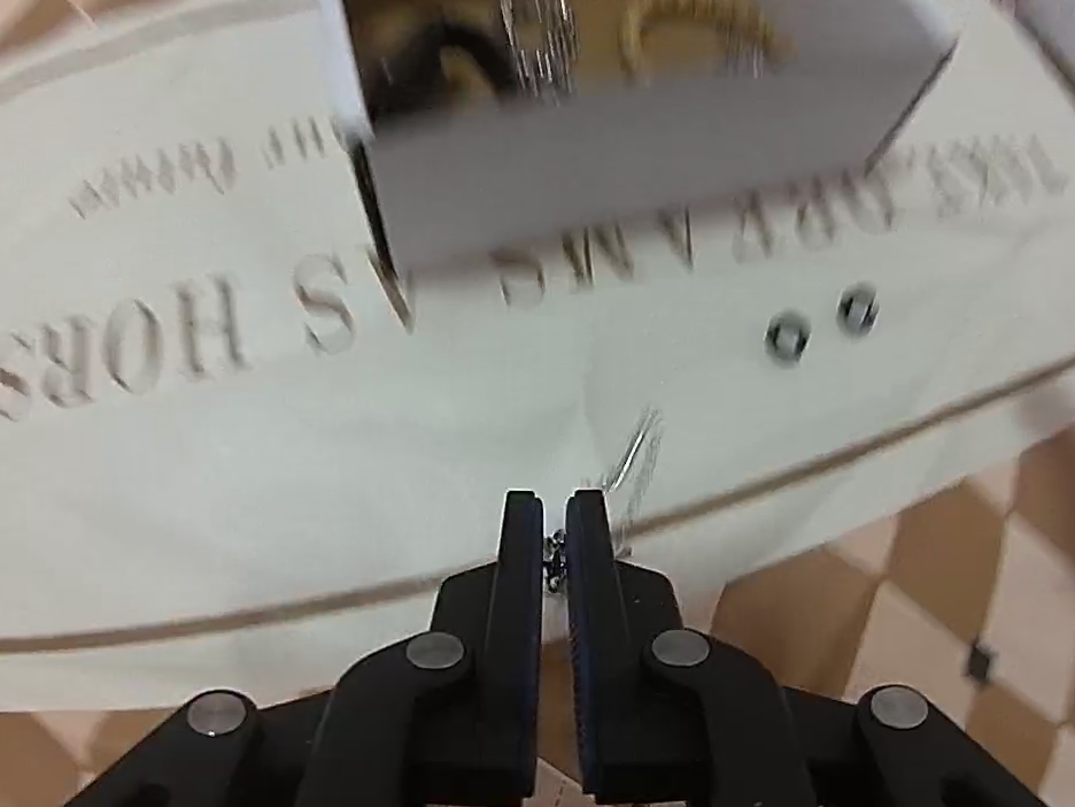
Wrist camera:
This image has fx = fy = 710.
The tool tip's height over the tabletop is 6 cm.
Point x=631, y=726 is 11 cm above the tabletop.
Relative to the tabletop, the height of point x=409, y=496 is 0 cm.
